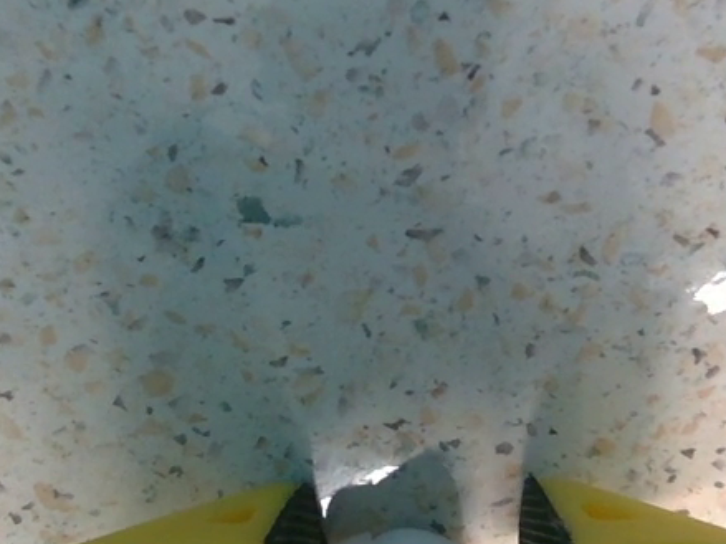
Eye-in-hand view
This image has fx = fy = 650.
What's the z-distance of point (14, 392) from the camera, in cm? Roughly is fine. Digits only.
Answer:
9
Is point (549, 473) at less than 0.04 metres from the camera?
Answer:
Nope
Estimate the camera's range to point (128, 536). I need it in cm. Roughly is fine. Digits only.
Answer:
7
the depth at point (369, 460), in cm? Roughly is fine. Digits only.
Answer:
9
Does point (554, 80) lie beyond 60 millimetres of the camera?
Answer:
Yep
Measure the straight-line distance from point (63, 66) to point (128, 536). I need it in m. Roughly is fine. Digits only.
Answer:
0.05
